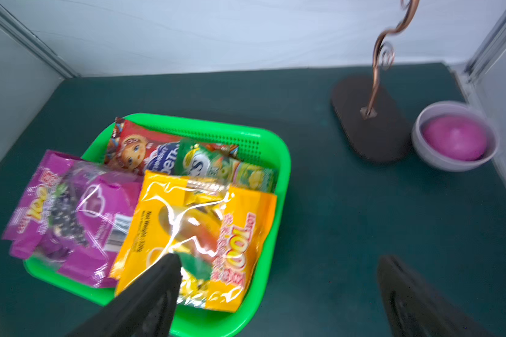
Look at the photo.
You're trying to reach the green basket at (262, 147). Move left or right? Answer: Easy: left.
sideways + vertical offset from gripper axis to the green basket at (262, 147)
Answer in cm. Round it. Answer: The in-plane displacement from the gripper axis to the green basket at (262, 147) amounts to 2 cm left and 7 cm down.
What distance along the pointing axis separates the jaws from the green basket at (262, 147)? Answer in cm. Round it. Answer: 26 cm more.
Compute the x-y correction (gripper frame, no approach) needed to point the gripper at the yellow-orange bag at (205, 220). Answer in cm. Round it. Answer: To center the yellow-orange bag at (205, 220) on the tool axis, the gripper moves 9 cm left and 10 cm down.
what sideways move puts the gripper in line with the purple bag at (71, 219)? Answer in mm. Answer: That's 280 mm left.
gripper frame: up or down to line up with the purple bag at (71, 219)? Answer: In the gripper's own frame, the vertical direction toward the purple bag at (71, 219) is down.
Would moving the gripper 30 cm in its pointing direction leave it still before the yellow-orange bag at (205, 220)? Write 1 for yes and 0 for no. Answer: 0
